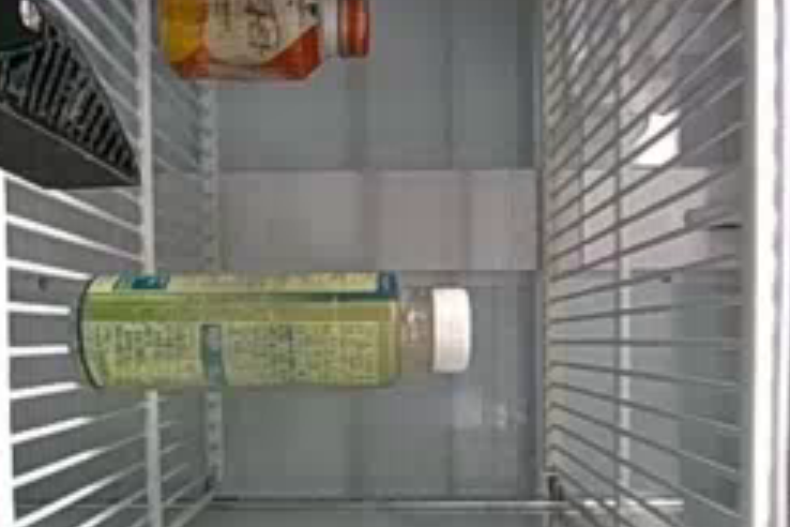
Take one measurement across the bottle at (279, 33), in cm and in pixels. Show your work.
Real size ≈ 12.6 cm
Opposite edges: (162, 33), (367, 33)
Apparent size = 367 − 162 = 205 px
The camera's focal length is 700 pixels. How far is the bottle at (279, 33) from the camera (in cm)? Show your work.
Distance from the camera = focal length × real size / apparent size = 700 × 12.6 / 205 = 43.0 cm
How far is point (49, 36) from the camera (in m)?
0.141
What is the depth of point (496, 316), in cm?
60.0
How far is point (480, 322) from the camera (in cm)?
60.0
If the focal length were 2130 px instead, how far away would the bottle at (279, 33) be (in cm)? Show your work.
Distance from the camera = focal length × real size / apparent size = 2130 × 12.6 / 205 = 130.9 cm
